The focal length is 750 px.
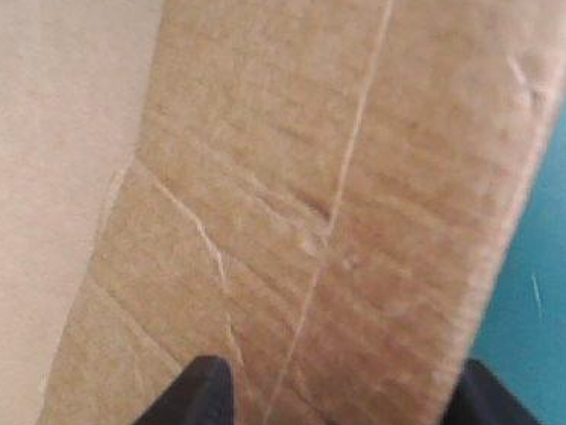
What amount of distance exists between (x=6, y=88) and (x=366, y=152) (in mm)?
159

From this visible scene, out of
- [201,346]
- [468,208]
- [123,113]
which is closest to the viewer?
[468,208]

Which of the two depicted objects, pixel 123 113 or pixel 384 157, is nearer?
pixel 384 157

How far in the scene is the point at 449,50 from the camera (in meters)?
0.105

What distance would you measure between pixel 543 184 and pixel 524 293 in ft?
0.102

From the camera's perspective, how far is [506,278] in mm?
209

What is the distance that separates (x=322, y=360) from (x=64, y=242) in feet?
0.456

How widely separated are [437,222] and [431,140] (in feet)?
0.039

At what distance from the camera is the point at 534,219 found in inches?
8.07

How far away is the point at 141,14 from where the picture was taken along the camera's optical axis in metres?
0.223

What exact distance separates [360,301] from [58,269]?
150 mm

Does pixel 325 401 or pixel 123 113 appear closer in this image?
pixel 325 401

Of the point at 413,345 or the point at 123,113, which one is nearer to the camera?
the point at 413,345

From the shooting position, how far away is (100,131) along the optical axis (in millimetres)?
232

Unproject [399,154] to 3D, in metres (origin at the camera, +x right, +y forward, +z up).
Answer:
(0.018, 0.112, 0.009)

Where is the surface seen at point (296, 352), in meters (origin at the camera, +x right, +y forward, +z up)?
(0.002, 0.130, -0.024)

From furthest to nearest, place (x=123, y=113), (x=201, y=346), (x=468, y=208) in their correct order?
(x=123, y=113), (x=201, y=346), (x=468, y=208)

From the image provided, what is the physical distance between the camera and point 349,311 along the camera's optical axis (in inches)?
4.71

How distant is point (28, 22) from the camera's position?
0.768 ft

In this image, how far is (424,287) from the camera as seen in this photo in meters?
0.107

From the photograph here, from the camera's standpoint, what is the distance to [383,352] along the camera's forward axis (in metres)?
0.113

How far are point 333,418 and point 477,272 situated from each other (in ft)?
0.123

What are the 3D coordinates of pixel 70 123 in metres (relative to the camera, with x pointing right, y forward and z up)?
(-0.065, 0.235, 0.027)
